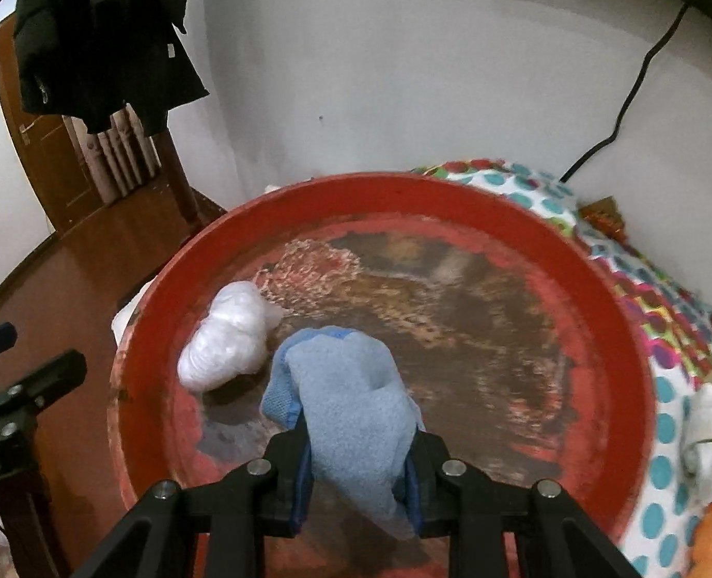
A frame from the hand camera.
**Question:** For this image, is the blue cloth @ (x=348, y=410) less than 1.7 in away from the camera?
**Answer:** no

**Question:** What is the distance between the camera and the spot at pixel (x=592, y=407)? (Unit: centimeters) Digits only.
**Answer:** 14.8

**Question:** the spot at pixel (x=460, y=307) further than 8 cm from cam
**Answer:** yes

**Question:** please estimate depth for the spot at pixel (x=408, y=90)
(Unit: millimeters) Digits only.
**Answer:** 392

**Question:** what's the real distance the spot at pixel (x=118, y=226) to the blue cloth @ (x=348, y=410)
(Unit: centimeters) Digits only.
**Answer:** 216.6

